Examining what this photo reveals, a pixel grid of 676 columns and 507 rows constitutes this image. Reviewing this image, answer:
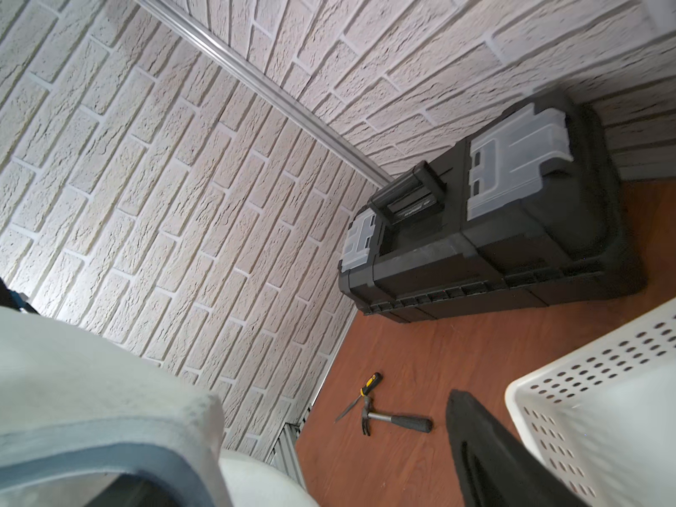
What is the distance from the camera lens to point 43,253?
590mm

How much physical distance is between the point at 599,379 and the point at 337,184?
0.68m

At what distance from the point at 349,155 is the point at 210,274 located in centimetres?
48.6

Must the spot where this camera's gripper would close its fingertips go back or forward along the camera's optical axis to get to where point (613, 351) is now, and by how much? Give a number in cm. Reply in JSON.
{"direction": "forward", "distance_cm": 17.8}

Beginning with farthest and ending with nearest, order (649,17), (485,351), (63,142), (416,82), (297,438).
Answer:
(297,438) → (63,142) → (416,82) → (485,351) → (649,17)

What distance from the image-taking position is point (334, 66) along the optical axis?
1.797ft

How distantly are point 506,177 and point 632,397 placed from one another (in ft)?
0.79

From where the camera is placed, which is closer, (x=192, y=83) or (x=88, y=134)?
(x=88, y=134)

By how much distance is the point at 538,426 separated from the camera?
29.7 cm

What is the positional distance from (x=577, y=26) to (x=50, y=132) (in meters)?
0.90

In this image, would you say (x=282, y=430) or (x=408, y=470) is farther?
(x=282, y=430)

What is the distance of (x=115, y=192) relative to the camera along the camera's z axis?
24.79 inches

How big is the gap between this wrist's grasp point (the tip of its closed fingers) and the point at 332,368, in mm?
701

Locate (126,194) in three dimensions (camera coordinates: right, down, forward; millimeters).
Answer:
(-479, -125, 638)

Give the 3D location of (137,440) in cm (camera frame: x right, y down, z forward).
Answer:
(-4.6, 4.0, 6.6)

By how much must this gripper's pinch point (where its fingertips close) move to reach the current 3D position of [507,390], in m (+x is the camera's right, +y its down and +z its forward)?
(0.185, 0.090, 0.219)

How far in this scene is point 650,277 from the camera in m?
0.32

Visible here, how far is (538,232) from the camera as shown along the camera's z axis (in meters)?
0.28

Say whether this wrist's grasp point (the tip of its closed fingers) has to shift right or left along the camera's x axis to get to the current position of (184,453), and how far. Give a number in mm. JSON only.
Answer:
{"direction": "left", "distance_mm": 39}

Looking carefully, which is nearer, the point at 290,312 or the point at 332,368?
the point at 332,368

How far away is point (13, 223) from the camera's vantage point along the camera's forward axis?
1.866ft

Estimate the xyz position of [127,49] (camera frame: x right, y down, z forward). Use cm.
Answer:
(-46.7, -42.3, 61.9)

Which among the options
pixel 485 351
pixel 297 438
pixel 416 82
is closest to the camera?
pixel 485 351

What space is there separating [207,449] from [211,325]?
2.364 ft

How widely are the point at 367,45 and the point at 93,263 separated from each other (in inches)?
27.48

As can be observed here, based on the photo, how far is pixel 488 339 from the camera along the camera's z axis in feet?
1.45

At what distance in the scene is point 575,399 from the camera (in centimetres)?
32.0
